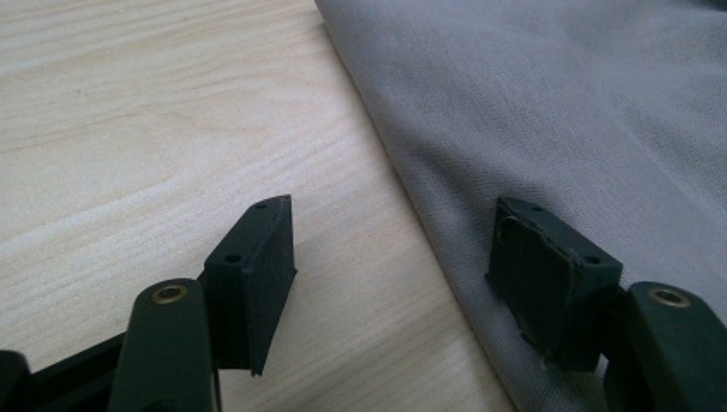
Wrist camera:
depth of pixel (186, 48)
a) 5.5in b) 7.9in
a) 5.5in
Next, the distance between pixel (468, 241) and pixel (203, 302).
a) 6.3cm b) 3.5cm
a) 6.3cm
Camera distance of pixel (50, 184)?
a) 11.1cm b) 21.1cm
a) 11.1cm
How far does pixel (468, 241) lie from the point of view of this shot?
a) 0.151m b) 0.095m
b) 0.095m
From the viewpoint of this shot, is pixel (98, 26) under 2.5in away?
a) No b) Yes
a) No
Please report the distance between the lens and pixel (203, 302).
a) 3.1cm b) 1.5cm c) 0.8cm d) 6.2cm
d) 6.2cm
